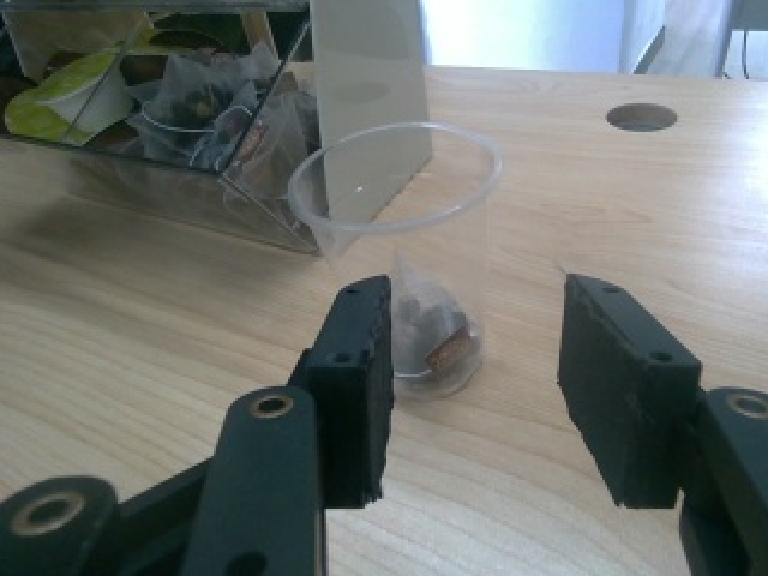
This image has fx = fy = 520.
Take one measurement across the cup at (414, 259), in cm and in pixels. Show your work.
Real size: about 5.7 cm
Edges: (320, 250), (485, 266)
Apparent size = sqrt((485 - 320)^2 + (266 - 250)^2) = 166 px
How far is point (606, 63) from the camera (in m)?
1.704
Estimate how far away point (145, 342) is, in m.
0.264
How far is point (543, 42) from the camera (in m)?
1.743
